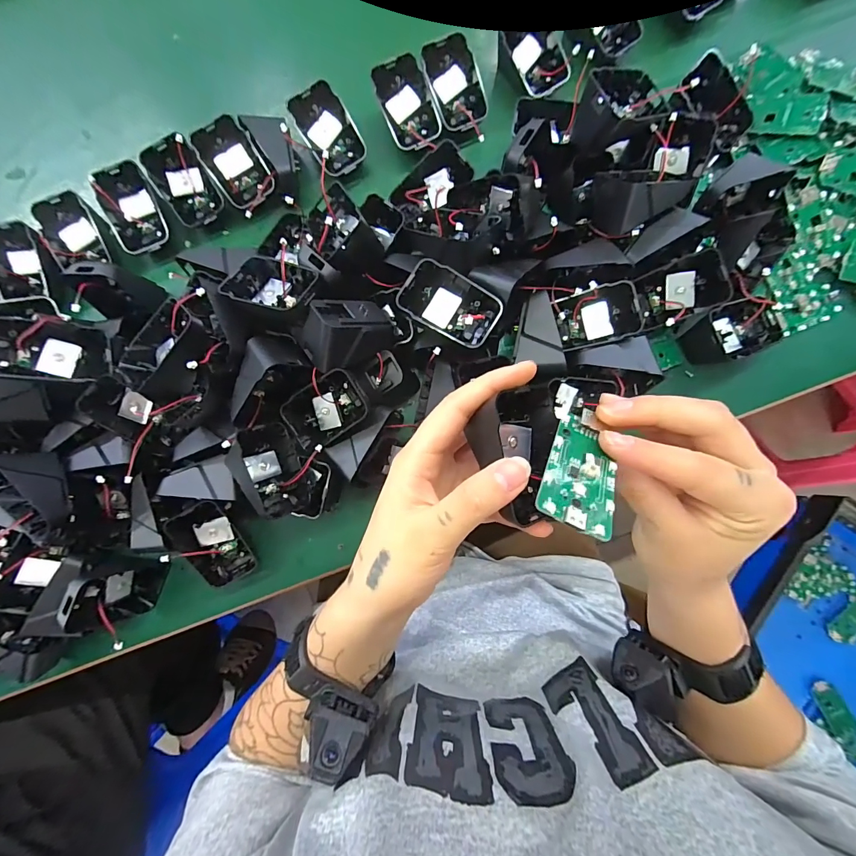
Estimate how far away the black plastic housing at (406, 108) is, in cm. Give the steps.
Edge pixels: (392, 60), (424, 149)
Actual span ≈ 8.4 cm
Span in pixels = √((424 − 392)² + (149 − 60)²) = 95 px
Focal length ≈ 390 px
Depth = focal length × actual span / span in pixels = 390 × 8.4 / 95 = 34.5 cm
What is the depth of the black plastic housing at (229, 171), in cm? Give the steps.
Edge pixels: (209, 124), (262, 203)
Actual span ≈ 8.6 cm
Span in pixels = √((262 − 209)² + (203 − 124)²) = 95 px
Depth = focal length × actual span / span in pixels = 390 × 8.6 / 95 = 35.3 cm
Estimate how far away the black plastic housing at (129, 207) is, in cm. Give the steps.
Edge pixels: (112, 166), (153, 251)
Actual span ≈ 8.4 cm
Span in pixels = √((153 − 112)² + (251 − 166)²) = 94 px
Depth = focal length × actual span / span in pixels = 390 × 8.4 / 94 = 34.9 cm
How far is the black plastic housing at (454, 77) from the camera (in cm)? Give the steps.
Edge pixels: (441, 39), (470, 129)
Actual span ≈ 8.5 cm
Span in pixels = √((470 − 441)² + (129 − 39)²) = 95 px
Depth = focal length × actual span / span in pixels = 390 × 8.5 / 95 = 34.9 cm
